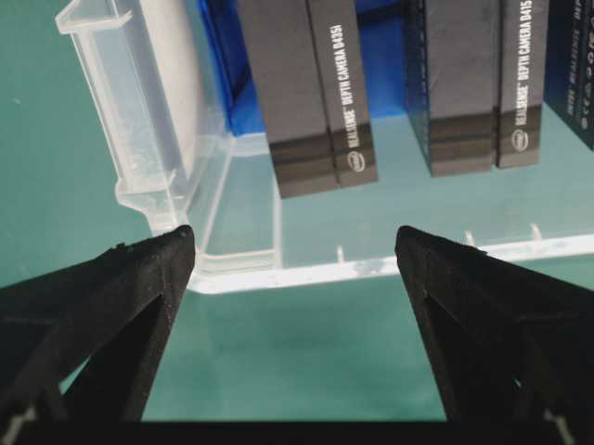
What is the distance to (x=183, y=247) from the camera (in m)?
0.157

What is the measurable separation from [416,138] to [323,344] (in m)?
0.237

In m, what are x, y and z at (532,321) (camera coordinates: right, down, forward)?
(0.038, 0.016, 0.092)

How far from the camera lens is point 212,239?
0.298 meters

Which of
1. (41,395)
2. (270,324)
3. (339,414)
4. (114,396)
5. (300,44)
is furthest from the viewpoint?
(339,414)

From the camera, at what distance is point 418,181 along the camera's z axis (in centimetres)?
31.8

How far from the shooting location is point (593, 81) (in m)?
0.287

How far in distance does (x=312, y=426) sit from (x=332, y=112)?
0.232 meters

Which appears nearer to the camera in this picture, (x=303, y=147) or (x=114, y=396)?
(x=114, y=396)

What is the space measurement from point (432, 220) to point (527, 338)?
0.205m

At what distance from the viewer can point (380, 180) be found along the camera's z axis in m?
0.324

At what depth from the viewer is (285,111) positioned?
0.288 meters

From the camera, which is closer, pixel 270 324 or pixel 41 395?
pixel 41 395

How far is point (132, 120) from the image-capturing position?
0.790ft

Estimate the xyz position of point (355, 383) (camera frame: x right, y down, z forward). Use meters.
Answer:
(0.062, 0.152, 0.543)

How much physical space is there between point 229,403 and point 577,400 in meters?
0.504

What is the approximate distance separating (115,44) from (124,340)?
5.34 inches

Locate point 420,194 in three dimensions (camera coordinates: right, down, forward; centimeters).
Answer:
(7.0, -1.3, 30.8)

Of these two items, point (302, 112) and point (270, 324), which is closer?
point (302, 112)

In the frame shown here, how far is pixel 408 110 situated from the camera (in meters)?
0.368

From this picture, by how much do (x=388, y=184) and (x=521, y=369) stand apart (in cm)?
23.5

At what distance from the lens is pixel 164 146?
0.837 feet

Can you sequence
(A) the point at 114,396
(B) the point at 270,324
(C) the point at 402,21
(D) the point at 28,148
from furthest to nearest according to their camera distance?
(B) the point at 270,324
(D) the point at 28,148
(C) the point at 402,21
(A) the point at 114,396
